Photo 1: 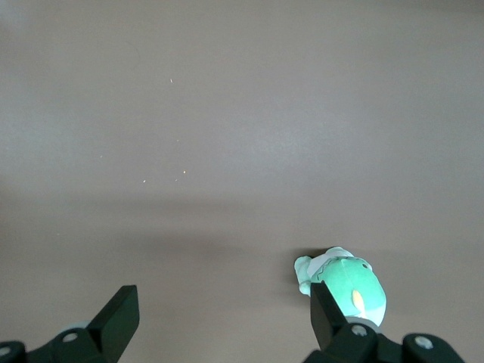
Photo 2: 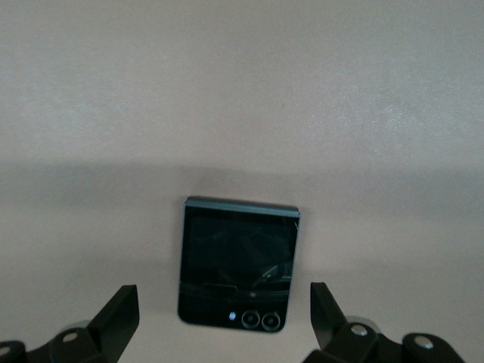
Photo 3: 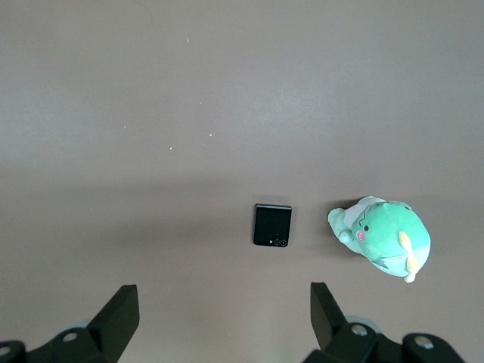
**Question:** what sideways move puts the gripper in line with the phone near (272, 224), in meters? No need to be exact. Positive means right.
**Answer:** +0.07

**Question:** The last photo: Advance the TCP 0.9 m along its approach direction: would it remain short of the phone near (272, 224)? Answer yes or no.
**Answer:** No.

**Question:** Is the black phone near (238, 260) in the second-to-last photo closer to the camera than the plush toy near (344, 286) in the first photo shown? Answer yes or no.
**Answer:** Yes.

